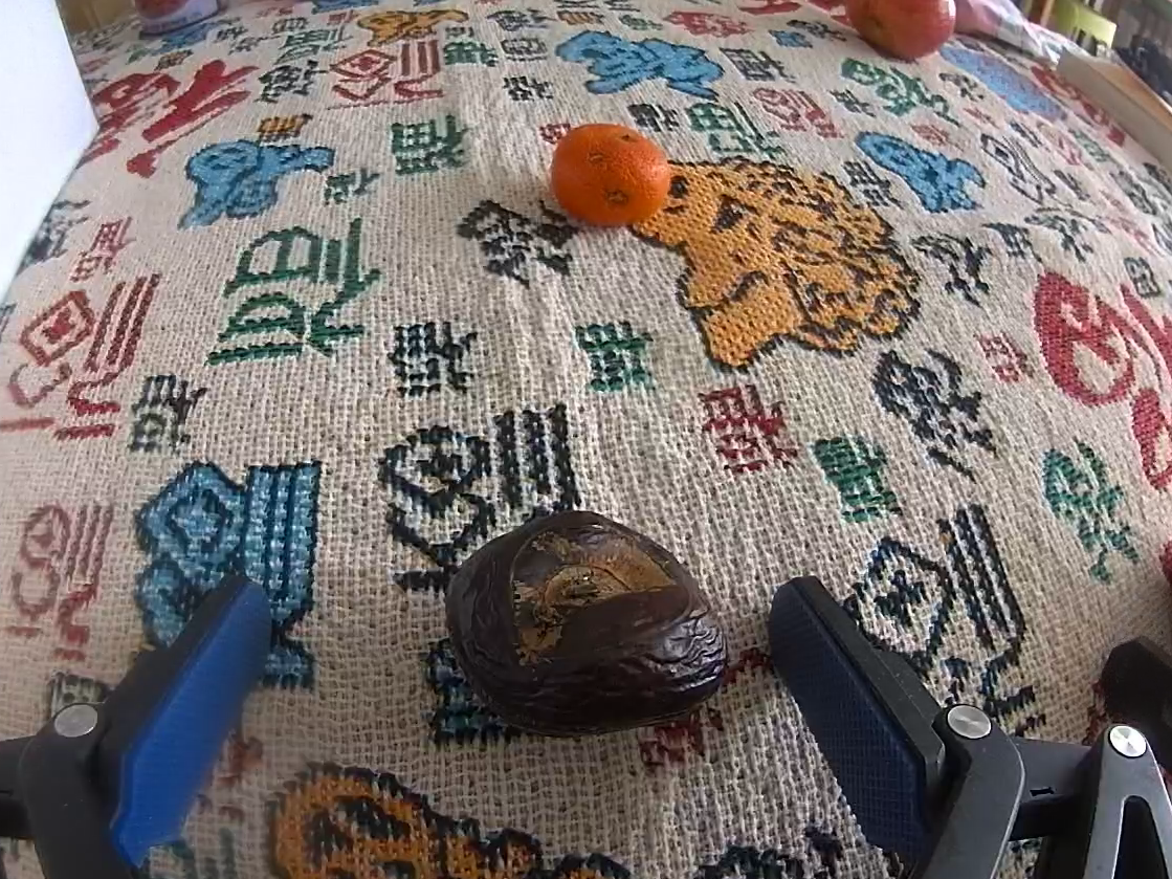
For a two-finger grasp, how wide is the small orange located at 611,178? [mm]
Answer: 33
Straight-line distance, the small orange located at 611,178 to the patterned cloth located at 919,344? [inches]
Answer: 3.8
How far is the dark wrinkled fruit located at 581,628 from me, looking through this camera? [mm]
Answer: 85
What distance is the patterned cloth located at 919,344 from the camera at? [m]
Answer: 0.152
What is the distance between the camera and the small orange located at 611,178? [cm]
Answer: 16.4
